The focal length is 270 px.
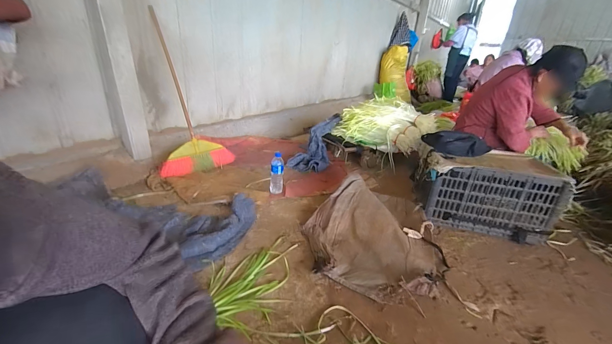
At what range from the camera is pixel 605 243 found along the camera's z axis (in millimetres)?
1210

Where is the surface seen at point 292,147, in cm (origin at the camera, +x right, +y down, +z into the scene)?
(-11.4, -20.7, 226.8)

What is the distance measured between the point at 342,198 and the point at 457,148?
60.2 centimetres

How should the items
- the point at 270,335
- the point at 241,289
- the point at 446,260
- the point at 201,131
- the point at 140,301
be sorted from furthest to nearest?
the point at 201,131
the point at 446,260
the point at 241,289
the point at 270,335
the point at 140,301

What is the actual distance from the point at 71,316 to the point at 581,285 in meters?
1.41

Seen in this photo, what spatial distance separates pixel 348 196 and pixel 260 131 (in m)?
1.25

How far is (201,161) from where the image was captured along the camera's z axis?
5.202 ft

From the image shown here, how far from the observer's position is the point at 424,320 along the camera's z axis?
777 mm

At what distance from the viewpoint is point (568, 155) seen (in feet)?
5.20

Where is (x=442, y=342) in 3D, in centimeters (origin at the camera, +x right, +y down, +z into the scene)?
(35.9, 45.0, 71.4)

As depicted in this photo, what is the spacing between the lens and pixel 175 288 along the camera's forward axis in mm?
279

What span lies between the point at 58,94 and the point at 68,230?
4.961ft

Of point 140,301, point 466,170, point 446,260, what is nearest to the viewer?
point 140,301

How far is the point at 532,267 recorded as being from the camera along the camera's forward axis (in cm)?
102.6

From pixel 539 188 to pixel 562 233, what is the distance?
1.214 ft

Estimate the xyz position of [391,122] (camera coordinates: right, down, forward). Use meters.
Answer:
(0.551, -0.321, 1.753)

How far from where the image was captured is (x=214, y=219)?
114.4cm

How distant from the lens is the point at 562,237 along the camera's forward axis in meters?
1.24

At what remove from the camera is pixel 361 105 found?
1.91 meters

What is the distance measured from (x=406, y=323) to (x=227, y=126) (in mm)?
1818

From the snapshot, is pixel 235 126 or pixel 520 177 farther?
pixel 235 126

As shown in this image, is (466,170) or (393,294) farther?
(466,170)
